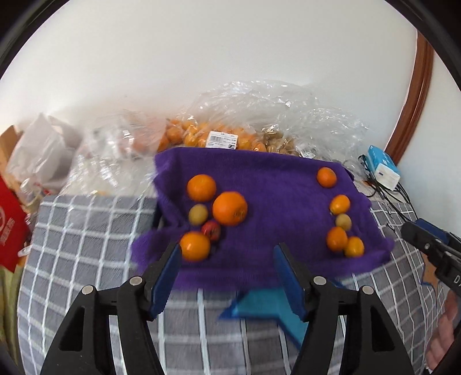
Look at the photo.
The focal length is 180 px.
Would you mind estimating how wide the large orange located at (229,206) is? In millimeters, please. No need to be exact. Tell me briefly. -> Probably around 42 millimetres.
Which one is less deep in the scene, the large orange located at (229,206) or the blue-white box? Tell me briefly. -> The large orange sits closer.
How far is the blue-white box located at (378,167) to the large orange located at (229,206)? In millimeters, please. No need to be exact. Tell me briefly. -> Best guess: 443 millimetres.
